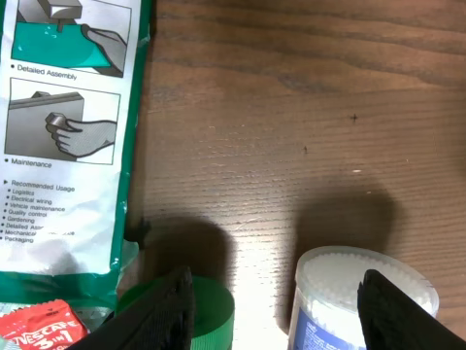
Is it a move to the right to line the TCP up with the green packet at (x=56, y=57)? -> no
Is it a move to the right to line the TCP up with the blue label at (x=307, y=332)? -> yes
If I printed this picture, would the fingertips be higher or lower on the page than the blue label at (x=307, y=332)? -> higher
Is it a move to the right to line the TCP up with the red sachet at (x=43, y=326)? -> no
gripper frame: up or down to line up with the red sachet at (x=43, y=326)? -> down
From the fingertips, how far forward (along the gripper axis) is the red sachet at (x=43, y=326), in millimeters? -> 40 mm
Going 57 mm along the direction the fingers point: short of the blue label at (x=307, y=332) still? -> no
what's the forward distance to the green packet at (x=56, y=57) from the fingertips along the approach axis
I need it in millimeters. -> 99 mm
